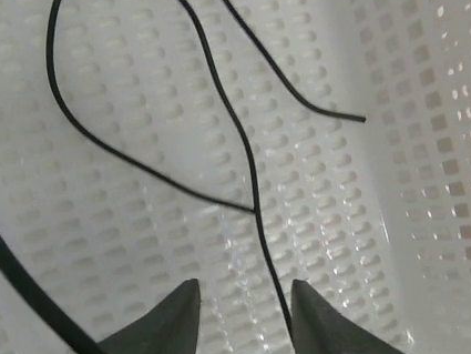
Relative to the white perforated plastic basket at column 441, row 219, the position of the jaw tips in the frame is lower.
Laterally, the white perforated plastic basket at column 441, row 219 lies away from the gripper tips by 97mm right.
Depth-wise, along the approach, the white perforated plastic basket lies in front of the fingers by 63mm.
